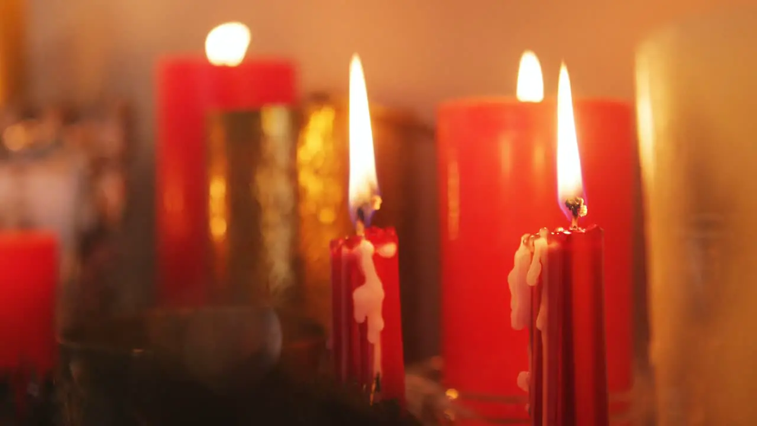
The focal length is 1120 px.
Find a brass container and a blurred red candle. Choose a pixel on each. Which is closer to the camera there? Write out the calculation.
Brass container: at (394, 212), depth ≈ 44.5 cm
Blurred red candle: at (492, 228), depth ≈ 35.8 cm
Compare the depths: 35.8 < 44.5
Answer: blurred red candle
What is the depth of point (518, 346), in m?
0.352
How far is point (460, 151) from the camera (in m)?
0.365
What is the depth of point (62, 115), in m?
0.531
